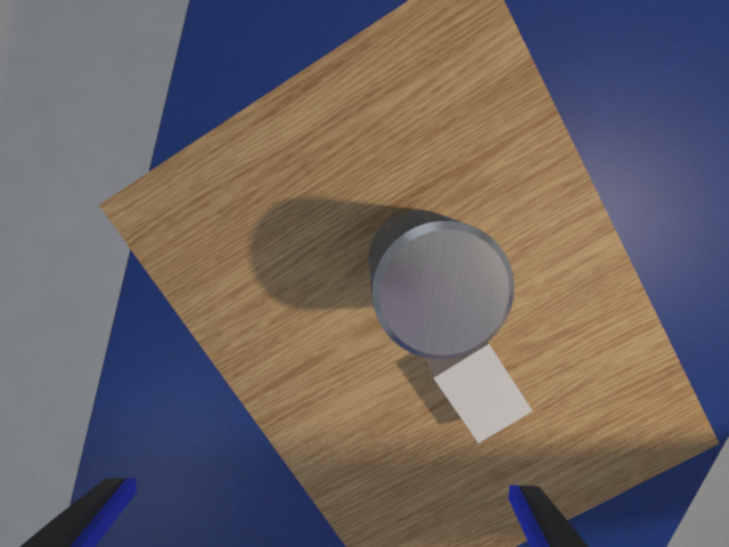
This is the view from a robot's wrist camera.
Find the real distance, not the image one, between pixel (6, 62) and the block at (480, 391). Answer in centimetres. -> About 146.0 cm.
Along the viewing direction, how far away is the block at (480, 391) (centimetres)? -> Depth: 31.0 cm.
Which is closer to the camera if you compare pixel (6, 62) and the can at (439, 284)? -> Pretty sure it's the can at (439, 284).
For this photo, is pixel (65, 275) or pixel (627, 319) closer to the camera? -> Pixel (627, 319) sits closer.
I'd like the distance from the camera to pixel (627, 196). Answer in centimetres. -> Approximately 32.0 cm.
